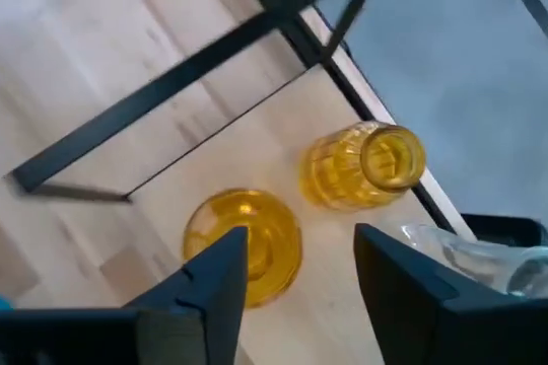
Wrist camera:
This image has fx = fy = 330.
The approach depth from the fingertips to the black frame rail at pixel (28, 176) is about 2.5 centimeters.
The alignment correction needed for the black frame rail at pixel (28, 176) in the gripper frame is 10.6 centimeters to the left and 1.3 centimeters up.
